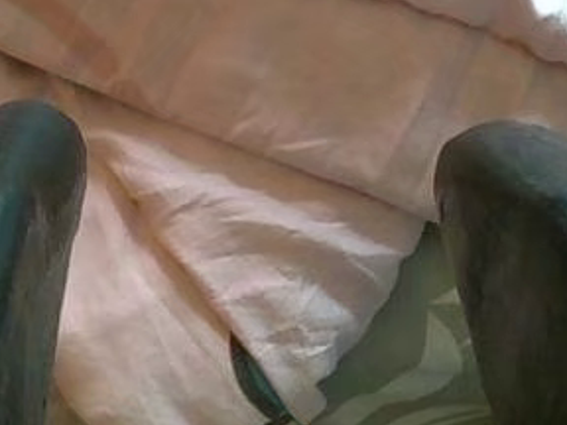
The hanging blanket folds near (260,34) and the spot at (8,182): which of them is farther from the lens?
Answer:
I'd go with the hanging blanket folds near (260,34).
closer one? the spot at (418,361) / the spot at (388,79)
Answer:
The closer one is the spot at (388,79).
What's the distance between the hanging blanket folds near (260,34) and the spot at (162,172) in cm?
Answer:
Close to 5.1 cm.
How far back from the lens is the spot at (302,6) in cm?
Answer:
The depth is 22.8 cm.
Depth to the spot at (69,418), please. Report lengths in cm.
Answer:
Estimated at 23.6 cm.
